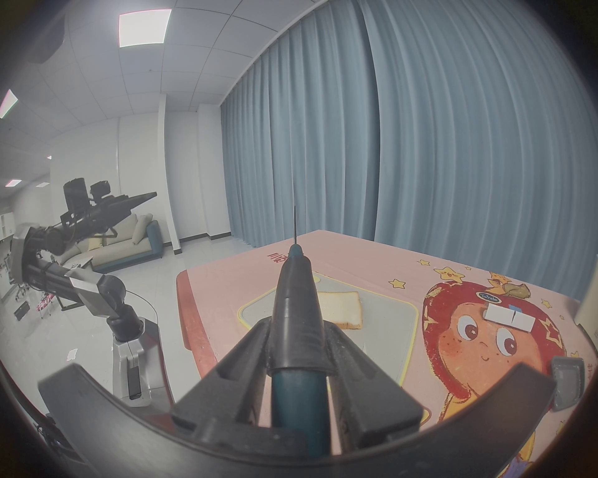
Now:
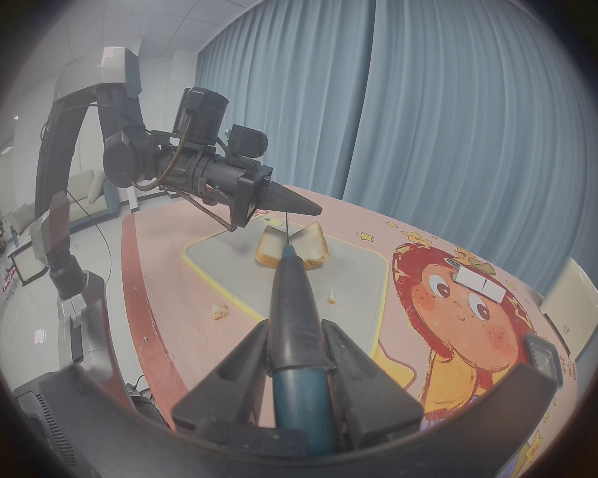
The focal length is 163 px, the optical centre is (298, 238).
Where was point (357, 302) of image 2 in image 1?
[386, 356]
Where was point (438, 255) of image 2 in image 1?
[471, 290]
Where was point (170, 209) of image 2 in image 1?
[219, 268]
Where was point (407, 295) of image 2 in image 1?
[434, 343]
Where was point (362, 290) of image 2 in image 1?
[391, 344]
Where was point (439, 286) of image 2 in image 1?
[467, 327]
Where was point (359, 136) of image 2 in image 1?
[382, 170]
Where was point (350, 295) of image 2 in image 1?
[380, 349]
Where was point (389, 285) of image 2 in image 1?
[417, 335]
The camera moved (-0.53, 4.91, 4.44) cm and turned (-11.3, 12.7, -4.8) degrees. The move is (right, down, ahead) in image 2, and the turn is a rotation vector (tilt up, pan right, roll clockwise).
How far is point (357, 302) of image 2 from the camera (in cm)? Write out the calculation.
In image 1: (386, 356)
Lens distortion: too large to triangulate
Estimated depth ≈ 16.1 cm
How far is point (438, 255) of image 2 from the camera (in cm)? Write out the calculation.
In image 1: (471, 290)
Lens distortion: too large to triangulate
Estimated depth ≈ 29.0 cm
